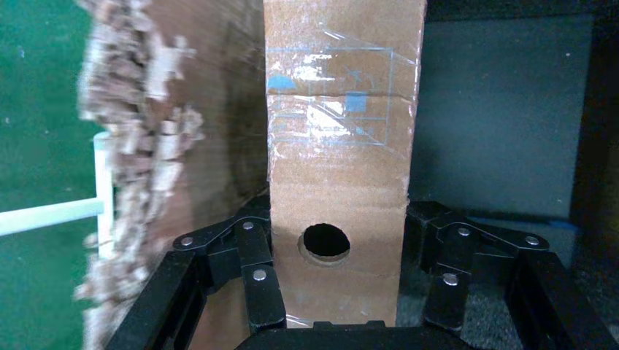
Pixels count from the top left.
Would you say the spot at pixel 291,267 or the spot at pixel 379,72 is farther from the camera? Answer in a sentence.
Between the spot at pixel 379,72 and the spot at pixel 291,267, the one that lies farther from the camera is the spot at pixel 291,267.

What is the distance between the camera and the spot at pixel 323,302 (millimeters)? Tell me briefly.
The depth of the spot at pixel 323,302 is 131 millimetres.

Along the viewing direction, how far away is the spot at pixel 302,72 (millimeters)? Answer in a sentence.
The distance between the lens and the spot at pixel 302,72 is 112 millimetres.

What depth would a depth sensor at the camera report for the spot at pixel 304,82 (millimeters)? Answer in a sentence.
In camera coordinates, the spot at pixel 304,82 has a depth of 113 millimetres.

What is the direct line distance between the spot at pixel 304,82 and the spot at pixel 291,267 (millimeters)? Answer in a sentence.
Between the spot at pixel 304,82 and the spot at pixel 291,267, the distance is 73 millimetres.

